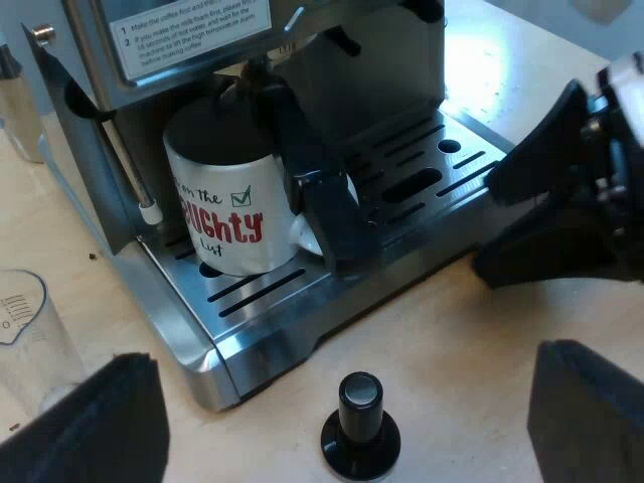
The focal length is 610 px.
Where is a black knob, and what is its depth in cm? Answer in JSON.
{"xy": [360, 427], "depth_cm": 34.2}
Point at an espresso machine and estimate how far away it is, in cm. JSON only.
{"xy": [191, 40], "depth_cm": 25.1}
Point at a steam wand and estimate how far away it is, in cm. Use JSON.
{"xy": [136, 176], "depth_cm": 38.6}
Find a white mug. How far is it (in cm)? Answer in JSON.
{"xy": [223, 206], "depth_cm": 35.9}
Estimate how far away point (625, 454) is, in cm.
8.6
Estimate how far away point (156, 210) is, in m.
0.41
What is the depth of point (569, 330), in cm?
44.3
